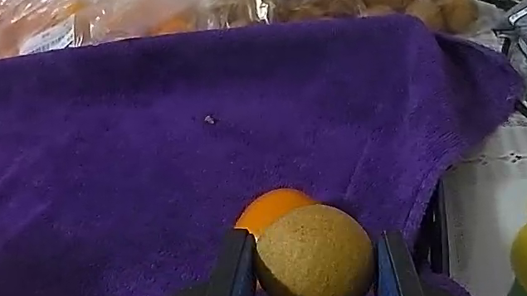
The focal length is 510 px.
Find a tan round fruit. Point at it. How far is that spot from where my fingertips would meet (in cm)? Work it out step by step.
Where the fingertips would meet: pixel (318, 256), depth ≈ 12.9 cm
Tan round fruit: pixel (315, 270), depth ≈ 10.2 cm
Ahead = object depth - fingertip depth = 10.2 - 12.9 = -2.7 cm
Right of the fingertips ≈ -0.1 cm
Down from the fingertips ≈ -0.5 cm
Total distance = sqrt(ahead^2 + right^2 + down^2) = sqrt((-2.7)^2 + (-0.1)^2 + (-0.5)^2) = 2.7 cm
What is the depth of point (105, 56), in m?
0.280
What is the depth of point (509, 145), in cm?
22.2
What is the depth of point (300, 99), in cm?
26.0
